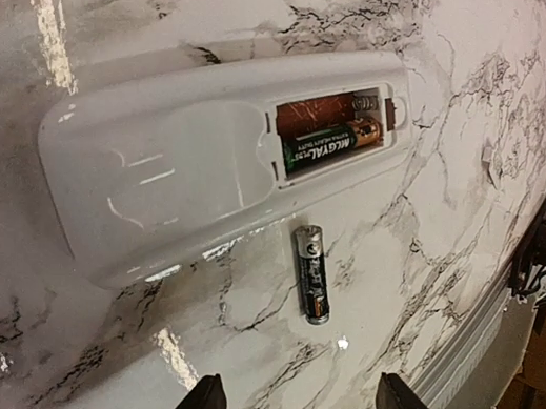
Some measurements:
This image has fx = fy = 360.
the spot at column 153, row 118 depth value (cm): 8
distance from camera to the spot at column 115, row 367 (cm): 10
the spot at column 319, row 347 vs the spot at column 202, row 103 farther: spot at column 319, row 347
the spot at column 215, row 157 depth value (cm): 8
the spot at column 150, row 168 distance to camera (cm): 8
